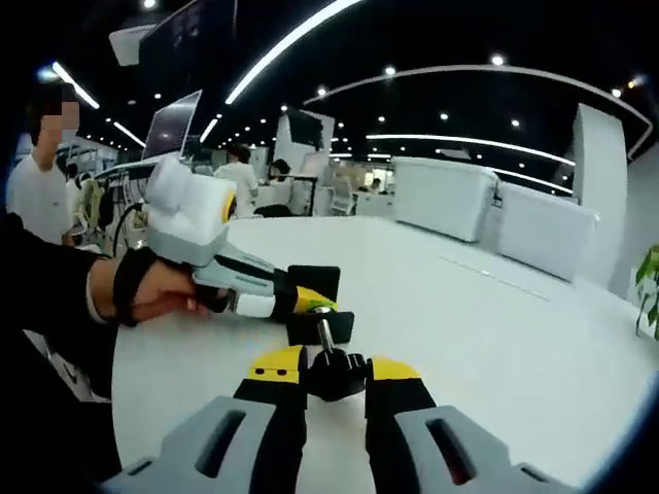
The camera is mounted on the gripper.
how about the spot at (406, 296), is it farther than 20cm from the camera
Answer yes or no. Yes
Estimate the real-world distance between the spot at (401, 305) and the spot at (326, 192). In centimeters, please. Approx. 339.7cm
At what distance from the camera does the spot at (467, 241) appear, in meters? Approx. 0.693m
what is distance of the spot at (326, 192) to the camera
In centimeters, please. Approx. 349.9cm
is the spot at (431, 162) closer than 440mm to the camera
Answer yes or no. No
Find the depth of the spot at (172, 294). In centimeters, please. Approx. 14.7cm
